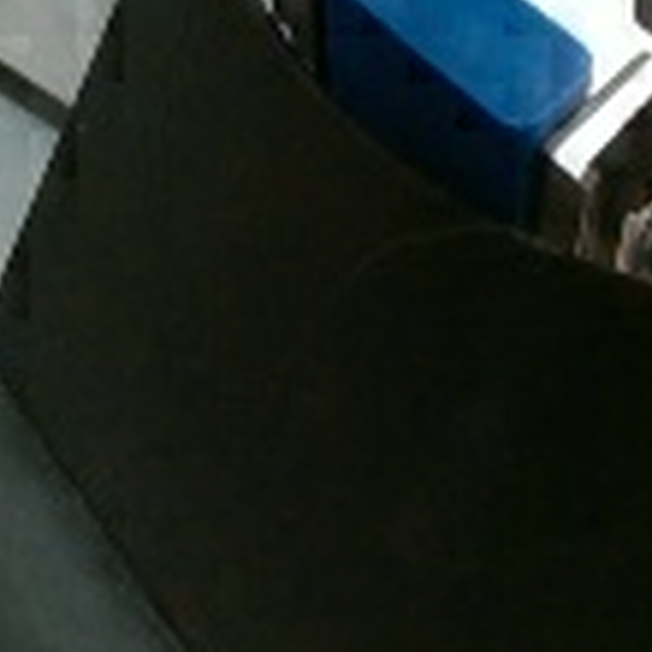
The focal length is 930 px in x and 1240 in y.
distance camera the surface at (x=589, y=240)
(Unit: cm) ~11.0 centimeters.
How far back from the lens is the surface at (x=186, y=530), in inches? ~5.2 inches.
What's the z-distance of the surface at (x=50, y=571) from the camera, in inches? ~4.7 inches.
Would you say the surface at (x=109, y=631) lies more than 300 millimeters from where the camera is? No.
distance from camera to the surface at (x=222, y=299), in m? ~0.135 meters.
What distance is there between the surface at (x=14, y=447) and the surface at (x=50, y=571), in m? ~0.026 meters.
